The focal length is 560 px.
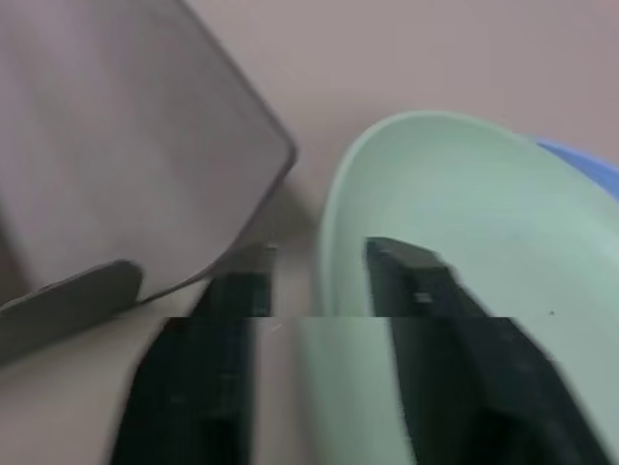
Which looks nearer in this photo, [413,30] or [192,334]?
[192,334]

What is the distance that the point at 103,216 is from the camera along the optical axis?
0.543 ft

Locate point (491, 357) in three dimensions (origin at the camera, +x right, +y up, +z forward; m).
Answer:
(0.023, -0.016, 0.074)

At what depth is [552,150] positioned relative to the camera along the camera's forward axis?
0.24 metres

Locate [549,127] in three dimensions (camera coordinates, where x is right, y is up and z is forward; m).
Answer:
(0.121, 0.053, 0.290)

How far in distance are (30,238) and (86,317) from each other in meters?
0.04

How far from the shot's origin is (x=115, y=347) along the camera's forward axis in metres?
0.14

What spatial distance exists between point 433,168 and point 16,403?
0.15m

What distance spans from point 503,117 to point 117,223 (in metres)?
0.20

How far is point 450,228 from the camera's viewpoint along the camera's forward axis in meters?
0.20

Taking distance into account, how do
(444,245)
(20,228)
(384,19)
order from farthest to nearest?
1. (384,19)
2. (444,245)
3. (20,228)

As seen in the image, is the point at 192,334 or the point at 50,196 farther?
the point at 50,196

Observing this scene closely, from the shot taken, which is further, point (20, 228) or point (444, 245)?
point (444, 245)

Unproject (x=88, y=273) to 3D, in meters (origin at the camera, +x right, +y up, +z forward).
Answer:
(-0.050, -0.009, 0.123)

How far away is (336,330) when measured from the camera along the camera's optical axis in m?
0.13

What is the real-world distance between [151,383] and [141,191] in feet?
0.38

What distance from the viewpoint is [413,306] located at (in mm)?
85

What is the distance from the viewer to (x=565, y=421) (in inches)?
2.62

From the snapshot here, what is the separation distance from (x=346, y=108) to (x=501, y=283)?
93mm

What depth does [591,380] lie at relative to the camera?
20.6 cm

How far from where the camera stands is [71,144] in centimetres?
17.5

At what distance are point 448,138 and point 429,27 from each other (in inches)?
4.70

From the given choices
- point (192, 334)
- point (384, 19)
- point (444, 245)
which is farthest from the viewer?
point (384, 19)
